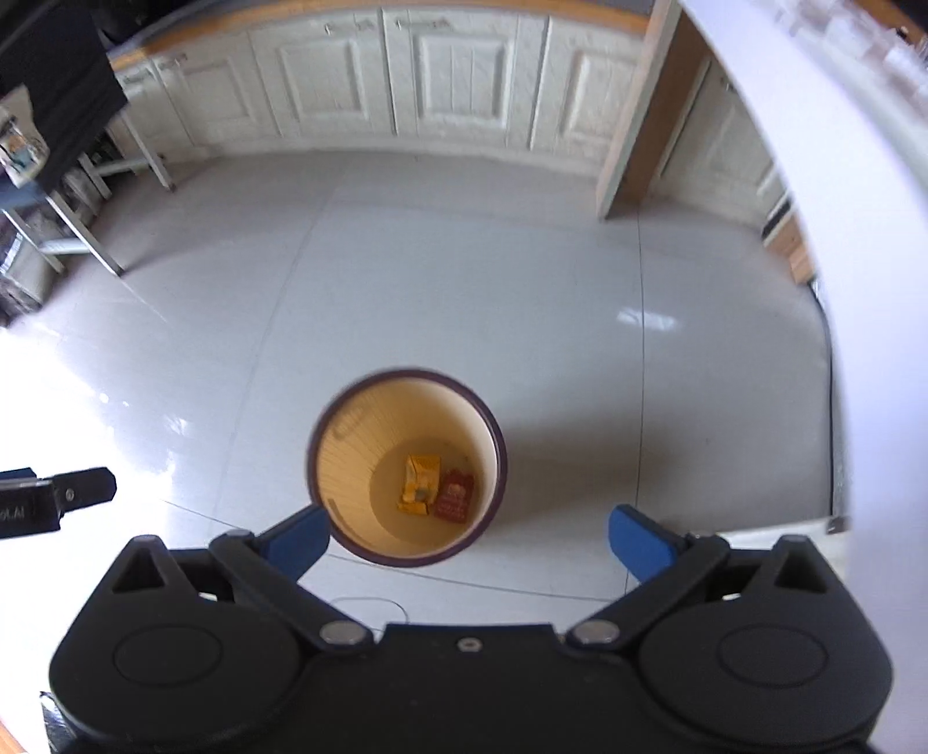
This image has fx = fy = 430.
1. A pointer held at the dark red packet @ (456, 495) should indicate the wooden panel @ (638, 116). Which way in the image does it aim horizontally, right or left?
right
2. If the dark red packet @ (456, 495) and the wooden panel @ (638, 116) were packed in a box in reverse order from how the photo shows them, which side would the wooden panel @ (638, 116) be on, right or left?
left
